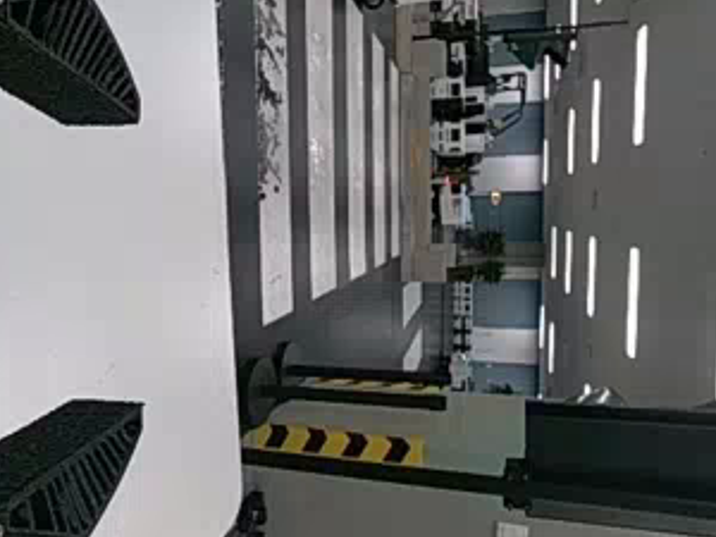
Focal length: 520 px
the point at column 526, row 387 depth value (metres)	11.24
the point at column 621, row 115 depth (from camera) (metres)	6.65
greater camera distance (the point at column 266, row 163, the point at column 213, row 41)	point at column 266, row 163
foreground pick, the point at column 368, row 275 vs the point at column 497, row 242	point at column 368, row 275
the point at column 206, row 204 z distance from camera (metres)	0.57
